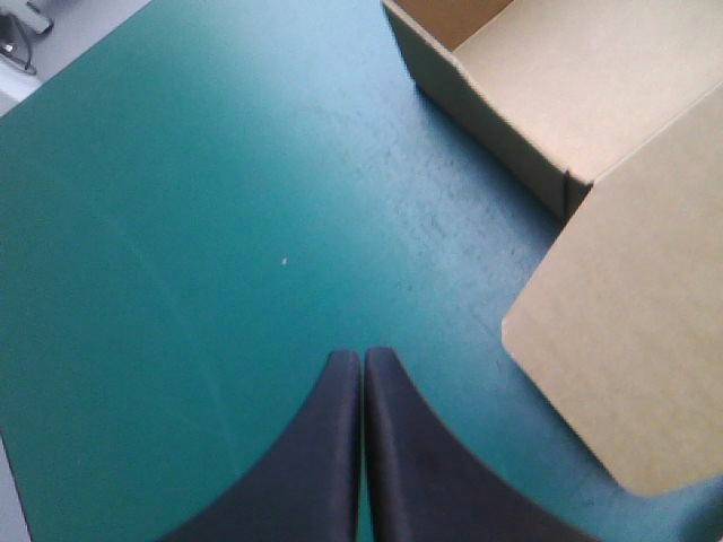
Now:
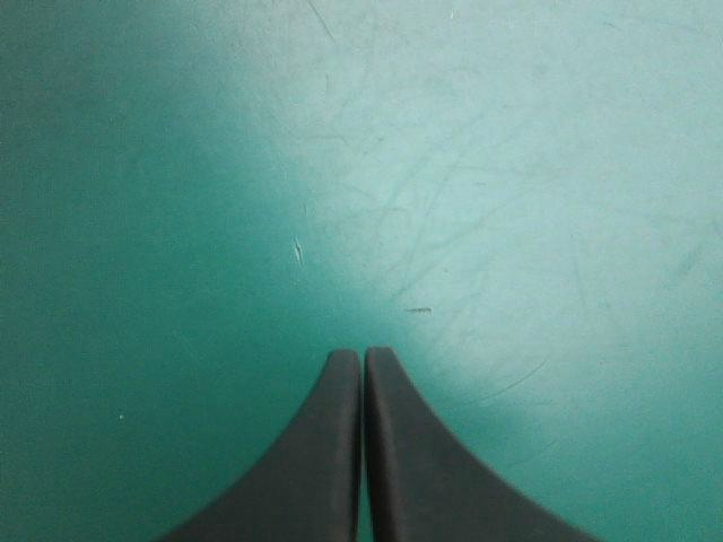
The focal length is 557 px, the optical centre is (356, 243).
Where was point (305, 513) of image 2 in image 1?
on the gripper
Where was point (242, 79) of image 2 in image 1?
[450, 373]
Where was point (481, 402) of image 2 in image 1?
out of view
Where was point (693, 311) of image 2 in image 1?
out of view
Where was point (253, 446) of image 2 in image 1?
out of view
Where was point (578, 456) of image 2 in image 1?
out of view
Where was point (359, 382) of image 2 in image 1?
on the gripper
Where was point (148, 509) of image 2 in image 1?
out of view
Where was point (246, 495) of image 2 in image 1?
on the gripper
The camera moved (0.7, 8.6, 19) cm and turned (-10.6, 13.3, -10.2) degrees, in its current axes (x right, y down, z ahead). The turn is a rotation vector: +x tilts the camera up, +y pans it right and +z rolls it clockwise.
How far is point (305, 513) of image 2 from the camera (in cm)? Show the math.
Match in image 1: it moves with the camera, so can't triangulate
Depth by eye: about 6.3 cm
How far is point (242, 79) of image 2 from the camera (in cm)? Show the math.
Match in image 1: (450, 373)
Lens distortion: small
Without the rotation = (450, 373) rotated by (10.6, -13.3, 10.2) degrees = (305, 270)
Disparity in y = 270 - 79 = 191 px
Pixels from centre = 270 - 243 = 27 px
Depth = (focal length * move down - pixels from centre * move ahead) / disparity = (557 * 8.6 - 27 * 19) / 191 = (4790.2 - 513) / 191 = 4277.2 / 191 = 22.4 cm
